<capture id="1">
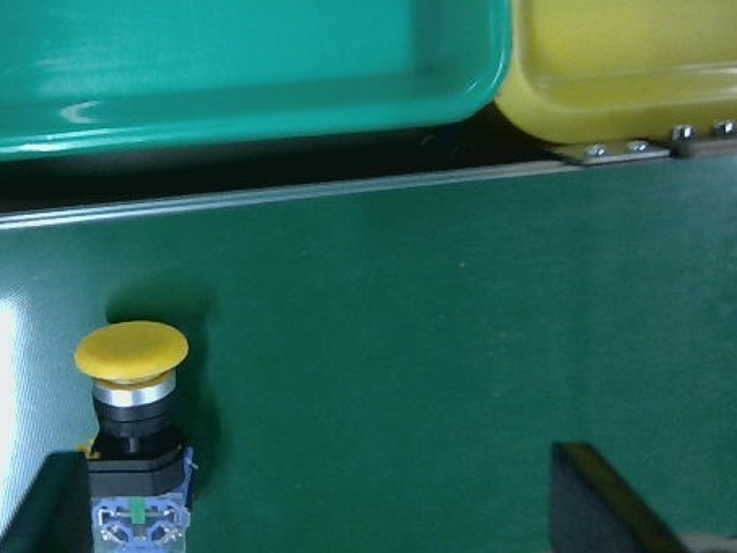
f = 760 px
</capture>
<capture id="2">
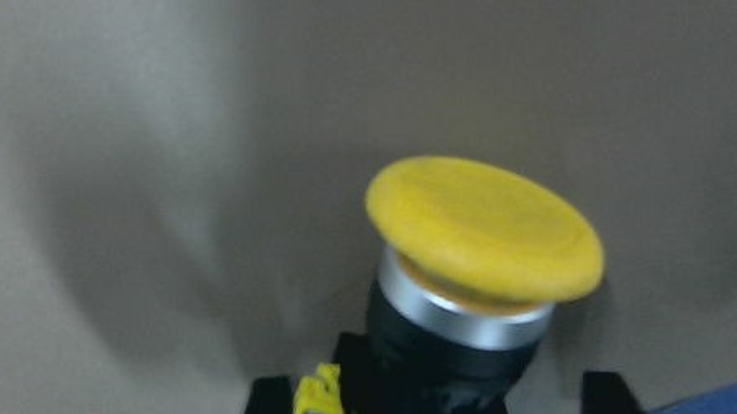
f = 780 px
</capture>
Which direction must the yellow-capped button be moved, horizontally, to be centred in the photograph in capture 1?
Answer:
right
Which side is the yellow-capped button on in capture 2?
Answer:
right
